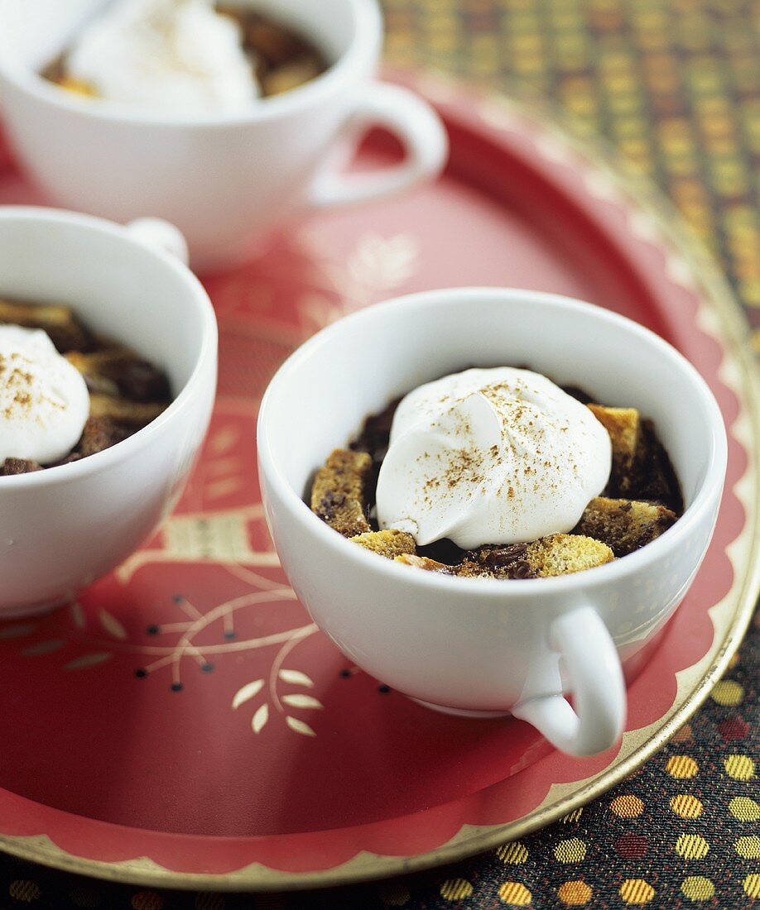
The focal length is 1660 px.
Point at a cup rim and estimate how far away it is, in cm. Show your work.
Location: (497, 585)
Endpoints: (257, 439), (723, 472)
Size in pixels = √((723 - 257)² + (472 - 439)²) = 467 px
Physical size ≈ 9.5 cm
Distance = focal length · physical size / size in pixels = 1660 · 9.5 / 467 = 33.8 cm
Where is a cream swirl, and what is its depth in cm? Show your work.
Location: (492, 460)
Endpoints: (381, 476), (610, 443)
Size in pixels = √((610 - 381)² + (476 - 443)²) = 231 px
Physical size ≈ 5.0 cm
Distance = focal length · physical size / size in pixels = 1660 · 5.0 / 231 = 35.9 cm
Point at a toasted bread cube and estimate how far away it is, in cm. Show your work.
Location: (624, 524)
Endpoints: (578, 522), (673, 524)
Size in pixels = √((673 - 578)² + (524 - 522)²) = 95 px
Physical size ≈ 2.0 cm
Distance = focal length · physical size / size in pixels = 1660 · 2.0 / 95 = 34.9 cm
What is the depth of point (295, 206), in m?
0.479
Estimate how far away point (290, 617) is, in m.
0.390
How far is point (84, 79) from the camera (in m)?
0.477
